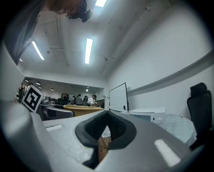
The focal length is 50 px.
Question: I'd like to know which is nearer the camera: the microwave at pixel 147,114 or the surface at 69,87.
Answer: Pretty sure it's the microwave at pixel 147,114.

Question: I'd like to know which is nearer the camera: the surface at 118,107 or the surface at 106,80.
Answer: Pretty sure it's the surface at 118,107.

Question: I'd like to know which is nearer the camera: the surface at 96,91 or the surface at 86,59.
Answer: Pretty sure it's the surface at 86,59.

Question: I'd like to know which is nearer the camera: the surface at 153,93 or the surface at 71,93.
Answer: Pretty sure it's the surface at 153,93.

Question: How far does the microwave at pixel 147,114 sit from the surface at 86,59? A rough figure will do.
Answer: Roughly 249 centimetres in a straight line.

